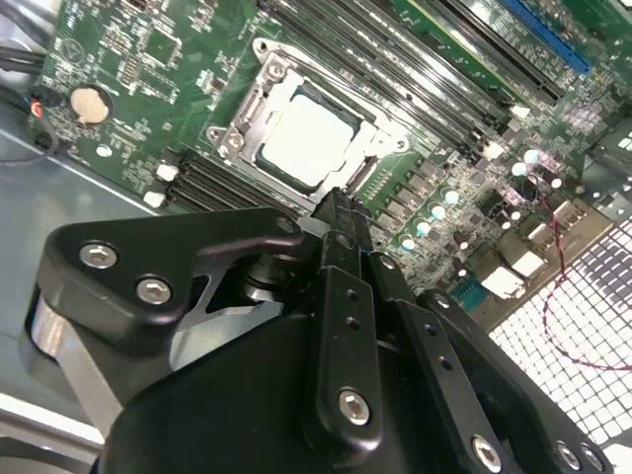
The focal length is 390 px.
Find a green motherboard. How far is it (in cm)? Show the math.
Pixel: (202, 104)
Edges: (69, 144), (594, 144)
Size in the image = 594 - 69 = 525 px
Actual size: about 31.3 cm
Depth = focal length * actual size / size in the image = 390 * 31.3 / 525 = 23.3 cm
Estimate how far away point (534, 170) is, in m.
0.236
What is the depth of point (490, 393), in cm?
9.6
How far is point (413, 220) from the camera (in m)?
0.255
